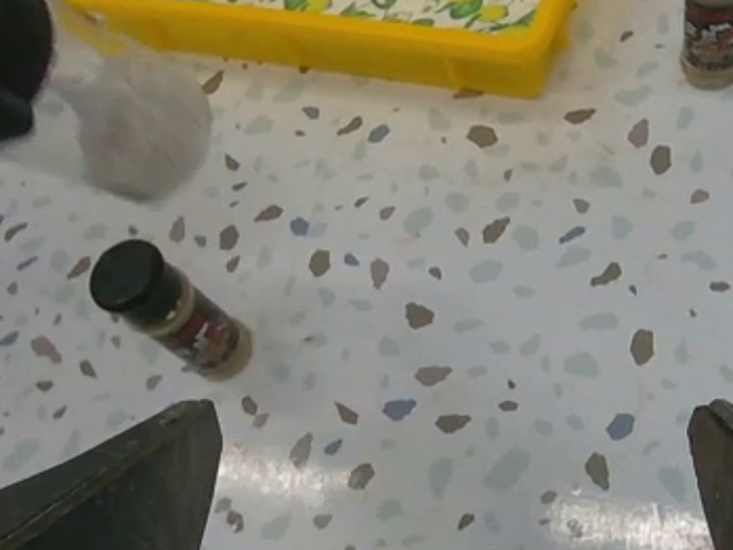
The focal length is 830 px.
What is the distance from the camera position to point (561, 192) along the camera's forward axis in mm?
487

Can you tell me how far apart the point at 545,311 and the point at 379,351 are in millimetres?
98

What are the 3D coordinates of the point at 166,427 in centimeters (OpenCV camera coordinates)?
(-3.0, 2.3, 12.9)

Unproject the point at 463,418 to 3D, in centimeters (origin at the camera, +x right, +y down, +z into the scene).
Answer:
(5.2, 7.8, 44.1)

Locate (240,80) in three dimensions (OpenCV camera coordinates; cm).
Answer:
(-9.0, -14.0, 62.0)

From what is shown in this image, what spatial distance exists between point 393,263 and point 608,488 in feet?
0.608

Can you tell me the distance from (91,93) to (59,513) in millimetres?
254

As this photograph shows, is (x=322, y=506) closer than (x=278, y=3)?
Yes

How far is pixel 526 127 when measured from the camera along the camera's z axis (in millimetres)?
517

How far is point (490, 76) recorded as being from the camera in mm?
520

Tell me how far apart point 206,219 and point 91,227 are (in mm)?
91

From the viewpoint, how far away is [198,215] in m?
0.572

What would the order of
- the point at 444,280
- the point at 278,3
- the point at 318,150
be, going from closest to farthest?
the point at 444,280, the point at 318,150, the point at 278,3

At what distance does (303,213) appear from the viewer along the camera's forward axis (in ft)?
1.781

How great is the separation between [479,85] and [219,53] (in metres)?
0.211

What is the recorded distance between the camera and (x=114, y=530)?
0.109 m

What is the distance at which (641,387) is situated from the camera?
16.37 inches

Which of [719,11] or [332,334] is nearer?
[719,11]

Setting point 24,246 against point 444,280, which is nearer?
point 444,280

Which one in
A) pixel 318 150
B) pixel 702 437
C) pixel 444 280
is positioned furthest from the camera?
pixel 318 150

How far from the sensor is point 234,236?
0.553m

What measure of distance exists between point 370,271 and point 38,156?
0.733 ft

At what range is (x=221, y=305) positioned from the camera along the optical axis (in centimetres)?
53.0
